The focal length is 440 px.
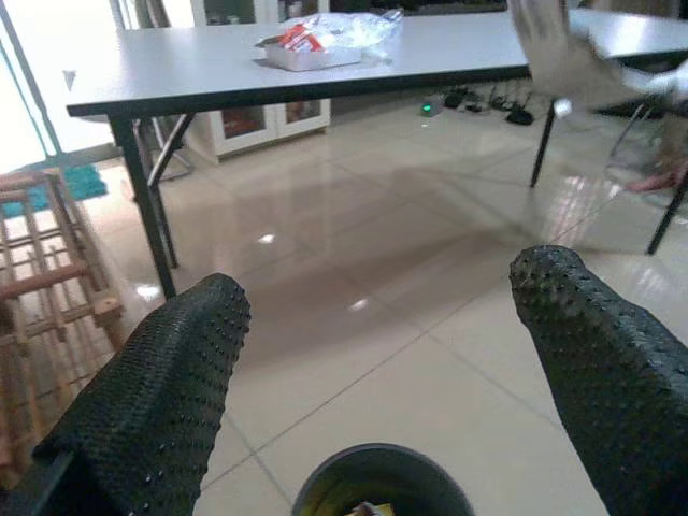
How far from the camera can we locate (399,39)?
1012mm

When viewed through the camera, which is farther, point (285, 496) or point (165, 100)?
point (285, 496)

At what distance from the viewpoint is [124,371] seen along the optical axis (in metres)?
0.06

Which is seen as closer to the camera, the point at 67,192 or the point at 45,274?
the point at 45,274

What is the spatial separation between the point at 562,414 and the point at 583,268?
28mm

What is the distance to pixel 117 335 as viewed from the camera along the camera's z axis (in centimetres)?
64.9

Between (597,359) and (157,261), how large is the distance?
0.80 meters

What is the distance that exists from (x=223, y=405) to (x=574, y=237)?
1712 mm

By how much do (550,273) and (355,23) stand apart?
0.82m

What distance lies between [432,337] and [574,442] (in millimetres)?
1146

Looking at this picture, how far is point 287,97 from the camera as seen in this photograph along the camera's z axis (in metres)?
0.69

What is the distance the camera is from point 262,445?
944 millimetres

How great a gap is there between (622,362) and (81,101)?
69.5 cm

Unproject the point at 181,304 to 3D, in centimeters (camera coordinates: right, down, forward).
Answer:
(-3.0, 0.9, 7.8)

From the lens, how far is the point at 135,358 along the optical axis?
0.07m

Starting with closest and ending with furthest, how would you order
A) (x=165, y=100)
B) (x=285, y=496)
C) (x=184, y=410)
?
(x=184, y=410) → (x=165, y=100) → (x=285, y=496)

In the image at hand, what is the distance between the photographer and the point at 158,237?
764 millimetres

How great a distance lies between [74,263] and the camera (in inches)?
26.57

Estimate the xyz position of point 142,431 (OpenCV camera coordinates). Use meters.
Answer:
(-0.027, 0.023, 0.058)

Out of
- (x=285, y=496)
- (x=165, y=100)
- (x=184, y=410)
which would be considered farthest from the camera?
(x=285, y=496)

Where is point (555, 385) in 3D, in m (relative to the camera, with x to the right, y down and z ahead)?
(0.040, 0.025, 0.083)

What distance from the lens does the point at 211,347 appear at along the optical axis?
7.9 centimetres
